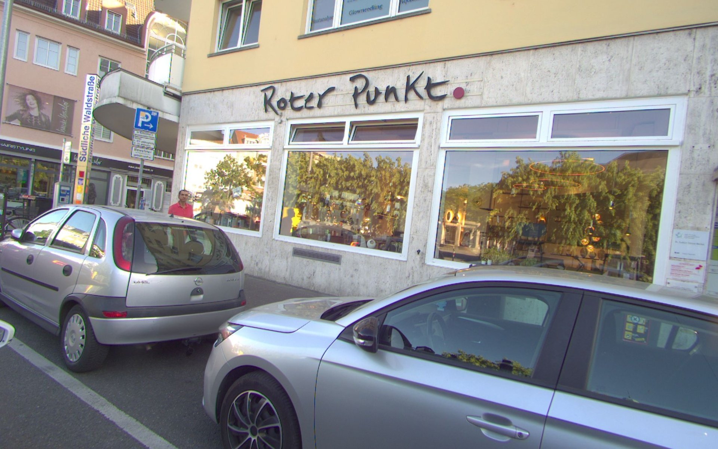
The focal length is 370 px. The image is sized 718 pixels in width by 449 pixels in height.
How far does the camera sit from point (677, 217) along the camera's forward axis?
474 cm

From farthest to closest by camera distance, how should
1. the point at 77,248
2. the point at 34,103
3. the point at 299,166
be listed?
the point at 34,103, the point at 299,166, the point at 77,248

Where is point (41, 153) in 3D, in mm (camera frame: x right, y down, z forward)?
(-18665, -4528, 21584)

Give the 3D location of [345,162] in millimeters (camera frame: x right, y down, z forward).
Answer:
(-610, -2873, 15231)

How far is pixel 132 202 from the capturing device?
94.0 ft

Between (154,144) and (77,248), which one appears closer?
(77,248)

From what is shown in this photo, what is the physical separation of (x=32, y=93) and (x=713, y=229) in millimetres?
29641

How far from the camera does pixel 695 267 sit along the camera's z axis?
15.2ft

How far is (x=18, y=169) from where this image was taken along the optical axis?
21.3 m

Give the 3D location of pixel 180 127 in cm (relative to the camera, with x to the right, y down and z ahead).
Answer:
(-496, -284, 1017)

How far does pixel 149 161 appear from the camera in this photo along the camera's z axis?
7.55 metres

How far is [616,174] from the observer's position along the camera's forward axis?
11.5 meters

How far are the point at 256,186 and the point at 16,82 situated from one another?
16.8 metres

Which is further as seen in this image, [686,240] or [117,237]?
[686,240]

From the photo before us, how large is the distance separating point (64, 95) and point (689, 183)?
29.0 m

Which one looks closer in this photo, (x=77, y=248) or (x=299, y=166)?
(x=77, y=248)

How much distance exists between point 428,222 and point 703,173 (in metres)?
3.64

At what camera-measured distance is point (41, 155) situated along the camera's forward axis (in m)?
21.6

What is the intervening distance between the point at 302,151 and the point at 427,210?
10.3ft

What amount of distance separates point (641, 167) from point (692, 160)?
436 centimetres

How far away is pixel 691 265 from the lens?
15.3 ft

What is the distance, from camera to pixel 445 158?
6.33 m

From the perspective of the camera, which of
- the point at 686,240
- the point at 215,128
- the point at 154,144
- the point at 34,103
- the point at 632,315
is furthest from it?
the point at 34,103
